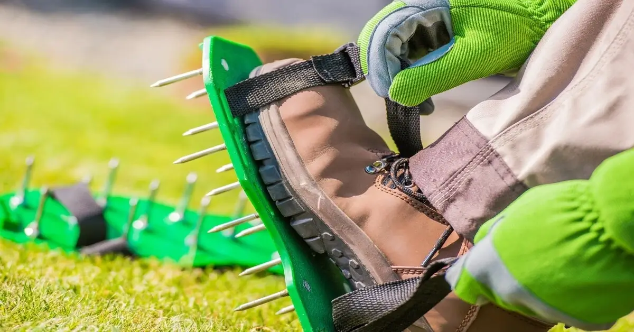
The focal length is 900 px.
[request] What's the depth of the boot sole located at [306, 214] in this frame in cm? Reply in plain English.
[reply] 77.1 cm or so.
[request] What is the distance between the camera and the strap buckle located at [354, 61] in cm? Reply in plain English.
[reply] It's roughly 82.9 cm from the lens.
[request] Please report the distance between the lens and the spot at pixel [281, 146]. Measure in cm. Reply in plain English.
[reply] It's 78.3 cm away.
[request] Depth reading at the spot at pixel [261, 124] in cm? Reply in plain English.
[reply] 79.7 cm from the camera.
[request] What is the direct line distance between the boot sole located at [306, 214] and the strap buckle located at [354, 61] in cm? Reply in plain English.
[reply] approx 15.5 cm
[request] What is the depth value of the spot at pixel [331, 76] in cm? Reply in plain English.
[reply] Roughly 81.9 cm.
[request] how far away is the spot at pixel [281, 146] from the spot at pixel [261, 124]
Measure in cm. Reply in plain English.
[reply] Straight line: 3.1 cm.
[request] What's the range from the camera to the spot at pixel [518, 9] in cm? Reply in plain English.
[reply] Somewhere near 73.1 cm.
